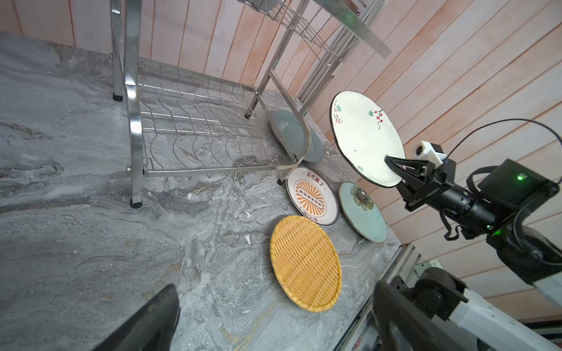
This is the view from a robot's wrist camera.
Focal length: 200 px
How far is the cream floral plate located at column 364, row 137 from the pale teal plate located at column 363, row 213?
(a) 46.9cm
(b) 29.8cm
b
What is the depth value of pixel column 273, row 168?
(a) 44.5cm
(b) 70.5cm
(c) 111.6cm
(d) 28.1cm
a
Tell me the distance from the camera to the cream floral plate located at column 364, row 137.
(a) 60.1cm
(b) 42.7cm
b
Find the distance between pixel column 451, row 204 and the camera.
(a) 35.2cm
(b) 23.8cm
a
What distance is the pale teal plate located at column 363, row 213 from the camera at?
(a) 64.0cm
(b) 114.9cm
a
